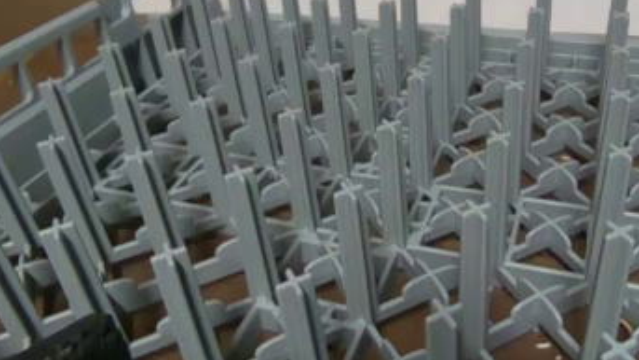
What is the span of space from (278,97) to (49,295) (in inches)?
8.19

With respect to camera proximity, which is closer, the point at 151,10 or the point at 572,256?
the point at 572,256

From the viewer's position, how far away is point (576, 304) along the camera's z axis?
0.936 ft

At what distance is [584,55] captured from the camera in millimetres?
466

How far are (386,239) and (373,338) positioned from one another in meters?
0.059

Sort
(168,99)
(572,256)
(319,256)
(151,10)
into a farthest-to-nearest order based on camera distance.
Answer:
(151,10), (168,99), (319,256), (572,256)

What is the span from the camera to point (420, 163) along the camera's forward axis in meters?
0.357

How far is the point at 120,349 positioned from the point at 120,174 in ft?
1.096

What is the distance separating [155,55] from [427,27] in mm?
243

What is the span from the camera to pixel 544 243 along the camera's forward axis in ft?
1.033

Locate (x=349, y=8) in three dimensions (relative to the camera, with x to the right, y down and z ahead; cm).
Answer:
(2.5, -14.1, 48.7)

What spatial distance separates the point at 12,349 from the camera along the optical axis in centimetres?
31.2

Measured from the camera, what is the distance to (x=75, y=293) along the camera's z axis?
0.950 feet

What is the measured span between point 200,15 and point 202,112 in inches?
7.91

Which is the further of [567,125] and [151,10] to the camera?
[151,10]

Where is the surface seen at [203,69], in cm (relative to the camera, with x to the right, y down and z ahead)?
(-9.8, -9.6, 53.0)

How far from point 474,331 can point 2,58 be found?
0.322 metres

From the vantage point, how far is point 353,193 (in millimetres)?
247

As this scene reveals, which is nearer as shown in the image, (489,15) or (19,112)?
(19,112)

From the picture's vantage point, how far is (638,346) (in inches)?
10.26

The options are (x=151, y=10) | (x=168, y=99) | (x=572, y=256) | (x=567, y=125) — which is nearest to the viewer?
(x=572, y=256)

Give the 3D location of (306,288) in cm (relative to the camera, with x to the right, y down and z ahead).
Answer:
(-0.4, 3.7, 21.7)

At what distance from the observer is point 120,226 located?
39.2 cm
